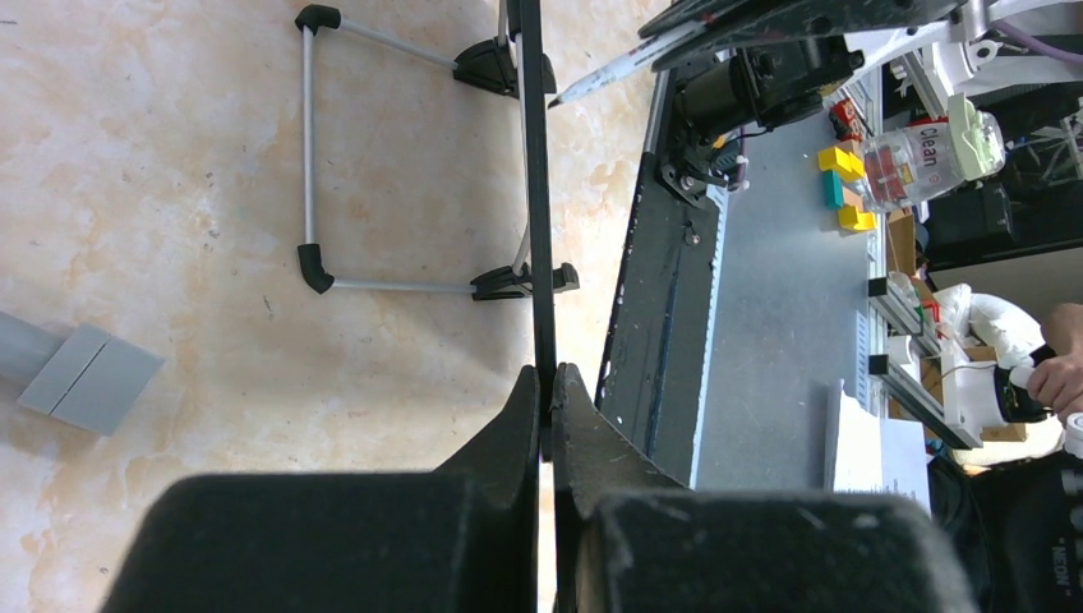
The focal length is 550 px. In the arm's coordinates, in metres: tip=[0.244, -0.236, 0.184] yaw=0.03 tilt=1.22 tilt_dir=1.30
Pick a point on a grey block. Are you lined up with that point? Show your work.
Grey block: pixel (50, 386)
Spot straight below the gripper: (334, 408)
Offset right in the picture: about -0.108 m
Offset up in the picture: about 0.000 m
Picture right, in the arm's axes = (cos(yaw), sin(yaw)) = (cos(0.03), sin(0.03)) = (1.000, 0.030)
Picture up, in the arm's axes = (-sin(yaw), cos(yaw)) = (-0.030, 1.000)
Move = offset right * picture right + offset up * picture up = -0.108 * (1.000, 0.030) + 0.000 * (-0.030, 1.000) = (-0.108, -0.003) m
Goal = tip + move = (0.244, -0.236) + (-0.108, -0.003) = (0.136, -0.239) m
Length of the move = sqrt((-0.108)^2 + (-0.003)^2) = 0.108 m
Lined up (within 0.02 m)? 0.108 >= 0.02, so no
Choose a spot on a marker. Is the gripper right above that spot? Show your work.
Marker: pixel (671, 38)
Spot straight below the gripper: (334, 408)
Offset right in the picture: about 0.085 m
Offset up in the picture: about 0.166 m
Picture right, in the arm's axes = (cos(yaw), sin(yaw)) = (cos(0.03), sin(0.03)) = (1.000, 0.030)
Picture up, in the arm's axes = (-sin(yaw), cos(yaw)) = (-0.030, 1.000)
Move = offset right * picture right + offset up * picture up = 0.085 * (1.000, 0.030) + 0.166 * (-0.030, 1.000) = (0.080, 0.169) m
Goal = tip + move = (0.244, -0.236) + (0.080, 0.169) = (0.324, -0.067) m
Length of the move = sqrt(0.080^2 + 0.169^2) = 0.187 m
Lined up (within 0.02 m)? 0.187 >= 0.02, so no
